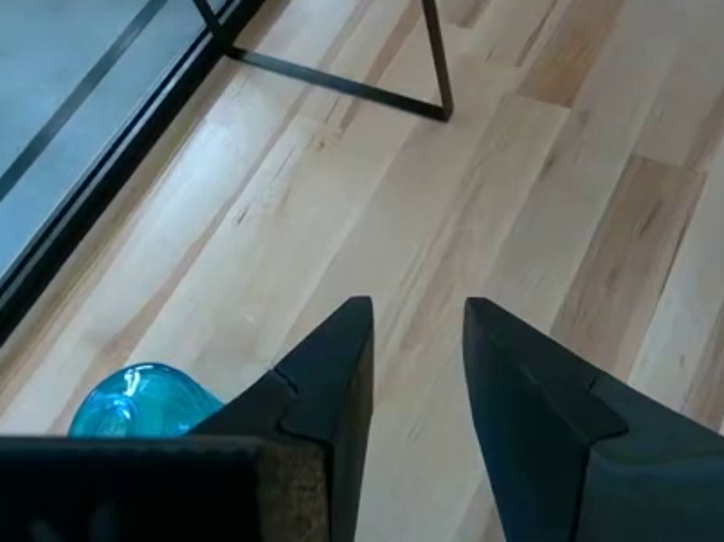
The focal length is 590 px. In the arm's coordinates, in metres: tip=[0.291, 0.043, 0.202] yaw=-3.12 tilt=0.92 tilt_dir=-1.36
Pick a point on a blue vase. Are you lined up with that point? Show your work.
Blue vase: pixel (146, 404)
Going straight down, the gripper lands at: (499, 478)
Gap right in the picture ≈ -0.145 m
Gap up in the picture ≈ 0.024 m
Picture right, in the arm's axes = (cos(yaw), sin(yaw)) = (cos(-3.12), sin(-3.12)) = (-1.000, -0.022)
Picture up, in the arm's axes = (-sin(yaw), cos(yaw)) = (0.022, -1.000)
Move = gap right · picture right + gap up · picture up = -0.145 · (-1.000, -0.022) + 0.024 · (0.022, -1.000) = (0.146, -0.021) m
Goal = tip + move = (0.291, 0.043) + (0.146, -0.021) = (0.437, 0.022) m
Length of the move = √(0.146² + (-0.021)²) = 0.148 m
Lined up (within 0.02 m)? 0.148 ≥ 0.02, so no
